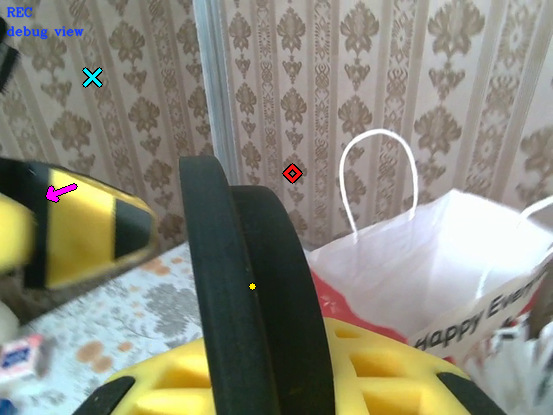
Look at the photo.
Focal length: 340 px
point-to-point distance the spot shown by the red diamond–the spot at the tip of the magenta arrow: 61.1 centimetres.
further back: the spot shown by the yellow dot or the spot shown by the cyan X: The spot shown by the cyan X.
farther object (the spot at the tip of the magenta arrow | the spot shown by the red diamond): The spot shown by the red diamond.
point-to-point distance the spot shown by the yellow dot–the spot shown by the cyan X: 69.9 centimetres.
